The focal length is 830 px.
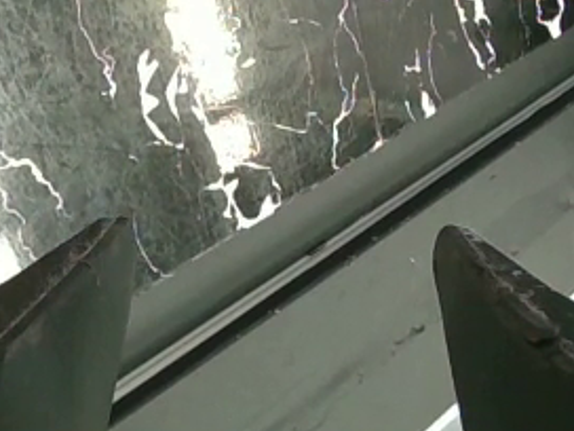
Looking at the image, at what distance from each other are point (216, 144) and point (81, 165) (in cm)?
5.6

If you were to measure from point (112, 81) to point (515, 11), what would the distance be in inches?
9.00

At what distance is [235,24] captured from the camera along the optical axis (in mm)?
309

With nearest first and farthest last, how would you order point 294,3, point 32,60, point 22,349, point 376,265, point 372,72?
point 22,349 → point 32,60 → point 294,3 → point 372,72 → point 376,265

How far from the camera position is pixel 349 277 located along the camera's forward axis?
1.258ft

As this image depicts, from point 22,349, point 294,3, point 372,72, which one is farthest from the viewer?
point 372,72

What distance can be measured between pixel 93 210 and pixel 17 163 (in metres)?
0.034

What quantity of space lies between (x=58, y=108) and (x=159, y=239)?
66 millimetres

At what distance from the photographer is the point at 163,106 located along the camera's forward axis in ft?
0.981

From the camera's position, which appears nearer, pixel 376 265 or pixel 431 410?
pixel 376 265

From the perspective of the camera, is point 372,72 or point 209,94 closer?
point 209,94

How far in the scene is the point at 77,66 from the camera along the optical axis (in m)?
0.274

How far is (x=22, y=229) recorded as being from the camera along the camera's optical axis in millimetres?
278

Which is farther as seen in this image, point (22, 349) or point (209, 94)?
point (209, 94)

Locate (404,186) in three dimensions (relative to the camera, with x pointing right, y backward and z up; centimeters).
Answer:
(5.7, -40.1, 1.4)

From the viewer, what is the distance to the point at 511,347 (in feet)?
0.348

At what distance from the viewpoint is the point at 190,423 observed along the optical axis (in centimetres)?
34.5

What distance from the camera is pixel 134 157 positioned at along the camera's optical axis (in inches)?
11.70

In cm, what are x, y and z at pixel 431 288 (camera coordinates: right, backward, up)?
(7.3, -42.1, -3.6)

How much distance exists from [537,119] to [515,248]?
0.072 metres

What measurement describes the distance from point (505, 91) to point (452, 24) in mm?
64

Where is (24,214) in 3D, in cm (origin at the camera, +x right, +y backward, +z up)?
(-8.8, -27.7, 0.1)

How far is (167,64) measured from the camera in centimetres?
29.6
